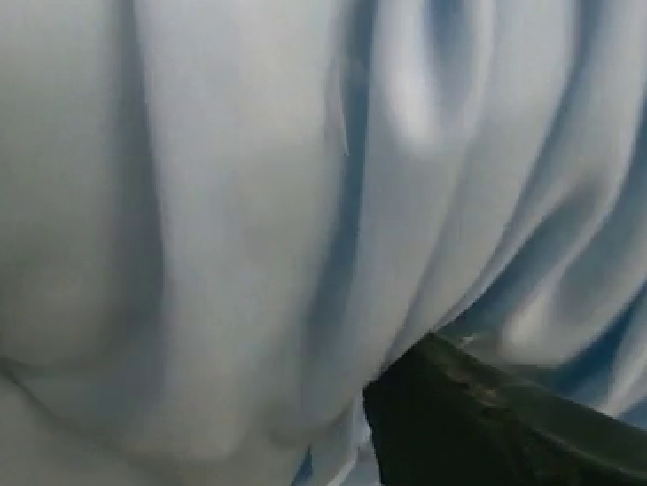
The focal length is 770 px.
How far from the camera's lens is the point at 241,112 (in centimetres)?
10.4

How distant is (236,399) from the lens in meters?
0.12

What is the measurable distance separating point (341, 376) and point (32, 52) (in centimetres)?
6.9

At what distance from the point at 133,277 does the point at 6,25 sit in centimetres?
4.2

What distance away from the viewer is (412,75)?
4.21 inches

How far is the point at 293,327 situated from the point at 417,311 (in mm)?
19

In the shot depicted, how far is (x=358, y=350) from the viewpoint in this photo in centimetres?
12.3

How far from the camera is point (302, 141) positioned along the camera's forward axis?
0.11 meters

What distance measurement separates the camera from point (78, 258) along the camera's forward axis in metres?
0.11

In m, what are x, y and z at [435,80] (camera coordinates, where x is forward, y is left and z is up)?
(0.108, -0.015, 0.022)

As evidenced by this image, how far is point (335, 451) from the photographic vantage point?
0.466ft

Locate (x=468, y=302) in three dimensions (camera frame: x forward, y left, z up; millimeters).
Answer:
(129, -22, -9)

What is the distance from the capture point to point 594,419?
3.83 inches

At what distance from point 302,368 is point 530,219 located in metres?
0.04

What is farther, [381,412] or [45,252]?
[381,412]

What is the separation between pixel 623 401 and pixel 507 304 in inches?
1.22

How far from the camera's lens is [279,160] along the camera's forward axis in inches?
4.29

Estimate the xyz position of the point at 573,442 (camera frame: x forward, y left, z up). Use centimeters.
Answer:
(8.7, -2.5, -2.1)

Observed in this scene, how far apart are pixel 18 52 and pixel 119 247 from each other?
3.3cm

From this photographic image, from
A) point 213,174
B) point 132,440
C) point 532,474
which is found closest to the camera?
point 532,474

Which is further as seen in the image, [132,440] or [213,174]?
[132,440]

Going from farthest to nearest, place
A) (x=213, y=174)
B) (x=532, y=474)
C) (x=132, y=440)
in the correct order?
(x=132, y=440) > (x=213, y=174) > (x=532, y=474)
